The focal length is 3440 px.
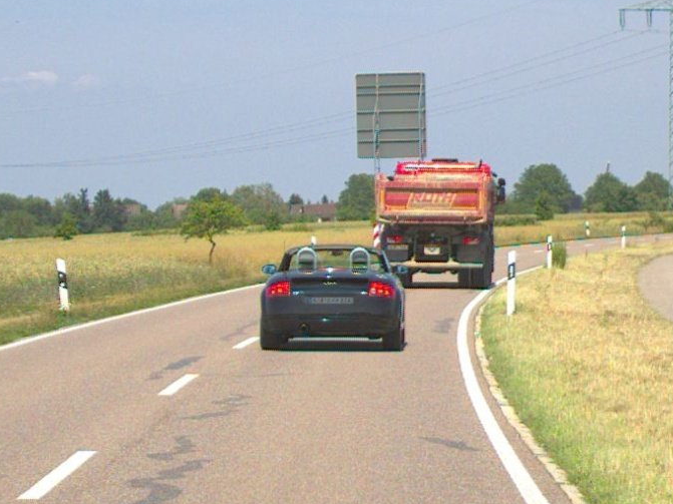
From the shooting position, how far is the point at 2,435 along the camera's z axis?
24901 mm

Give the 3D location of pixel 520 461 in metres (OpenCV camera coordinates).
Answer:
(1.22, 1.38, 22.84)

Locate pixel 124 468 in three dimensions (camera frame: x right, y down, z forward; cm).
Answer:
(-133, 135, 2159)

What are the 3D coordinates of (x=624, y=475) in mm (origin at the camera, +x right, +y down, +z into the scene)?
(1733, 1335, 20674)

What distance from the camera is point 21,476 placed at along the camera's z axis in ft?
68.2

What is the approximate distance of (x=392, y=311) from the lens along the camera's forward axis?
40833 millimetres

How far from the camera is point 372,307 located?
134 feet

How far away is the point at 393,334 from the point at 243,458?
62.9 ft

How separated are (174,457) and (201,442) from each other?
1648 mm

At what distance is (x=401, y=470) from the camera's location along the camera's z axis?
21.7 m

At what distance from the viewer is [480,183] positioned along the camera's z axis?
7812 cm

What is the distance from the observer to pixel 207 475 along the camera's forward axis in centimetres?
2095

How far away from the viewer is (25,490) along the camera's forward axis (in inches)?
778

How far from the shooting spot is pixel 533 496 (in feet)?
64.5
